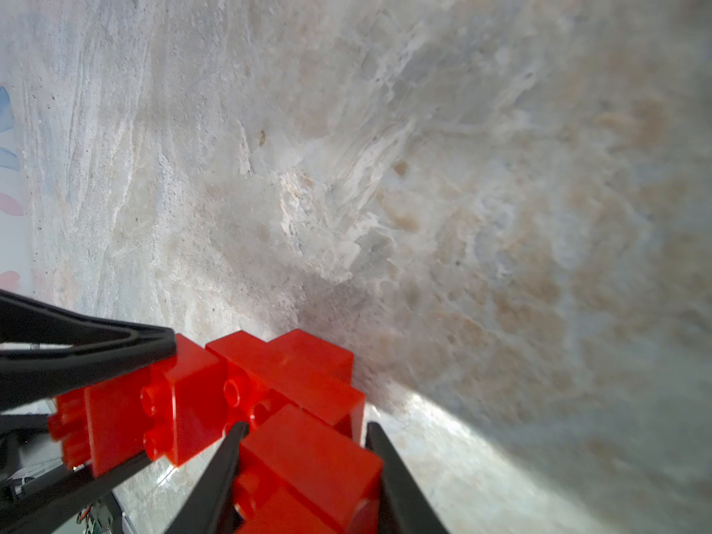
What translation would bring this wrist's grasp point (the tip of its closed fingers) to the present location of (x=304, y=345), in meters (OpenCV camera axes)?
(-0.009, -0.020, 0.030)

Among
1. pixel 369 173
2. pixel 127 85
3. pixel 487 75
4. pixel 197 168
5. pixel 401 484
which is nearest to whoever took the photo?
pixel 401 484

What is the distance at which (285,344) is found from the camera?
12.3 centimetres

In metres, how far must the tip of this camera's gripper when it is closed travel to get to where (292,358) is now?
0.029

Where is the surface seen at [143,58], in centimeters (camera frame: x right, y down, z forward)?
(-13.8, -12.6, 17.6)

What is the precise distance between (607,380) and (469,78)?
85mm

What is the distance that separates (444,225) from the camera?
102mm

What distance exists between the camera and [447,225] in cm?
10.2

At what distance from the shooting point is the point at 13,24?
1.019ft

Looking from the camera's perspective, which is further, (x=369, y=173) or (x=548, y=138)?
(x=369, y=173)

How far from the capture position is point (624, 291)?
8.5 cm

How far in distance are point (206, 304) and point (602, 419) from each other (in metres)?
0.178

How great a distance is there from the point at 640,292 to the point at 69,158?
41.4 centimetres

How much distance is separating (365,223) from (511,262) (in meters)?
0.049

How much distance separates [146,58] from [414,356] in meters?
0.226

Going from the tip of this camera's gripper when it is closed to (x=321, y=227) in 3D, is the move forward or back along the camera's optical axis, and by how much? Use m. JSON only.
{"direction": "forward", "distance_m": 0.031}

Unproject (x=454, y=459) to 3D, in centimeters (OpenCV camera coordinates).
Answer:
(3.3, 6.2, 11.0)

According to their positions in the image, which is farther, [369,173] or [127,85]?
[127,85]

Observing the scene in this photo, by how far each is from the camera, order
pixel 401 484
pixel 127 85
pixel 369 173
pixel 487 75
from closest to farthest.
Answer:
pixel 401 484 → pixel 487 75 → pixel 369 173 → pixel 127 85

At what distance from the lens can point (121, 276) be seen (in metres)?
0.232

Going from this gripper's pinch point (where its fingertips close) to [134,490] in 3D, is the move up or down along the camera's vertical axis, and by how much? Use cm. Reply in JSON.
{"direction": "down", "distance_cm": 16.7}

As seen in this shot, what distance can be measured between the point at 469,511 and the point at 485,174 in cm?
10.5

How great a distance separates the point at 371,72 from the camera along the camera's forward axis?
10.7cm

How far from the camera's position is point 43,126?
0.972 feet

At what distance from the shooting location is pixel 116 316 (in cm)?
24.7

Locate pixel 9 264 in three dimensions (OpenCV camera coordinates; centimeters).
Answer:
(-58.1, -0.4, 42.2)

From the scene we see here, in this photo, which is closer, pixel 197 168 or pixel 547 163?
pixel 547 163
